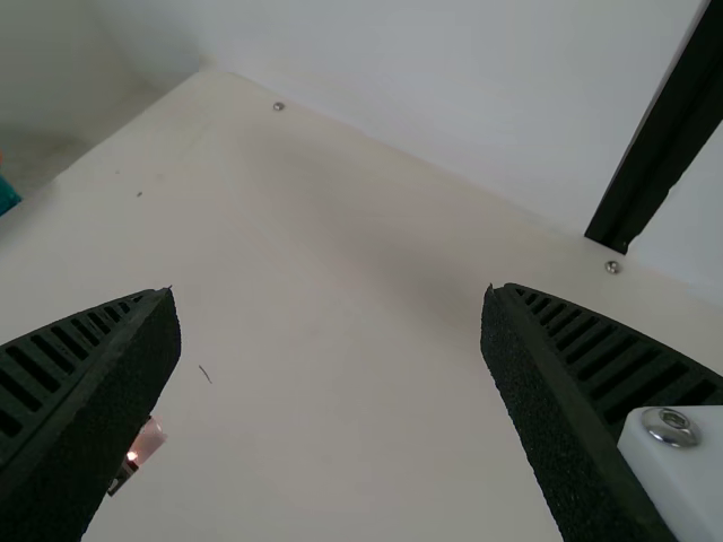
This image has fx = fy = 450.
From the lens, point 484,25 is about 33.7 centimetres away.
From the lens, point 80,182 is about 54.3 centimetres away.
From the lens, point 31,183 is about 64.9 centimetres away.
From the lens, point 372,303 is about 41.3 centimetres away.
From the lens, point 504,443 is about 33.9 centimetres away.
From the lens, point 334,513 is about 32.6 centimetres away.
